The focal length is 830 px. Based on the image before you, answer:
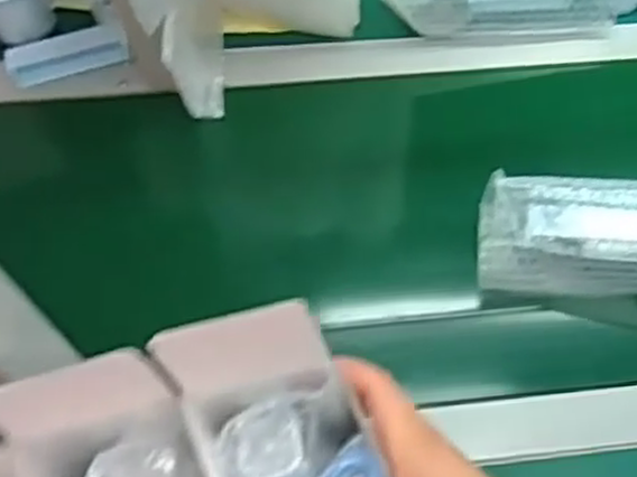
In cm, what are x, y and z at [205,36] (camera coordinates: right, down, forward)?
(-10.0, -18.4, 75.9)

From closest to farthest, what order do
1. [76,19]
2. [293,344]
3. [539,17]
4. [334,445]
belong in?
1. [293,344]
2. [334,445]
3. [539,17]
4. [76,19]

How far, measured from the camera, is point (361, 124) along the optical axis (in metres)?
1.00

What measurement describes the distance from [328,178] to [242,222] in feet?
0.37

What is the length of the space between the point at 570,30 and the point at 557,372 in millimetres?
622

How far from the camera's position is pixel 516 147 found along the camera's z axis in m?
1.24

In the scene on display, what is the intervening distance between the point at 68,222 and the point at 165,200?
3.86 inches

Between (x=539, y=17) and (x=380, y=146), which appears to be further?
(x=380, y=146)

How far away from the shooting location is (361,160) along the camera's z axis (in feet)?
3.38

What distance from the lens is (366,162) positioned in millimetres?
1032

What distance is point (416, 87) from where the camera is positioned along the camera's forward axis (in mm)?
977

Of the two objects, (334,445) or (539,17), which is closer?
(334,445)

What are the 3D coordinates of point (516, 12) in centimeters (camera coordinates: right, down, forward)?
(18.3, -20.9, 73.4)

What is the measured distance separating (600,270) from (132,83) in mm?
438

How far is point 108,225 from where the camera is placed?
0.94 metres

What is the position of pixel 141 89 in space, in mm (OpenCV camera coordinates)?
(-154, -135, 762)

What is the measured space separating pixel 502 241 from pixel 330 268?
537mm

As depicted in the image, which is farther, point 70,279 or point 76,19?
point 70,279

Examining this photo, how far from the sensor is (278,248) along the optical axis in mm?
1062

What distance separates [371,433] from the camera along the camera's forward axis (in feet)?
1.40

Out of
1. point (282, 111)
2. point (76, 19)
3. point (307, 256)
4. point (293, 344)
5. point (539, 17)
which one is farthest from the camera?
point (307, 256)

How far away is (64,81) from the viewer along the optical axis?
0.77m

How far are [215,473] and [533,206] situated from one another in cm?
30.8
